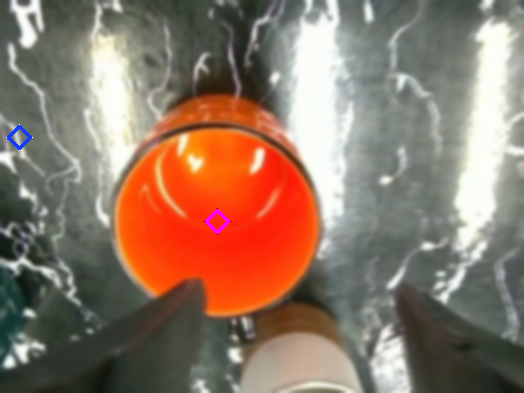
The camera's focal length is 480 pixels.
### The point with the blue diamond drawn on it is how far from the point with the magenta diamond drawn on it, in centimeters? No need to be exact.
11

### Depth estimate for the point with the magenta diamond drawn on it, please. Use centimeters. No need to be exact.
28

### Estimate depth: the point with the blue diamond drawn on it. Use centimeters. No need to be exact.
27

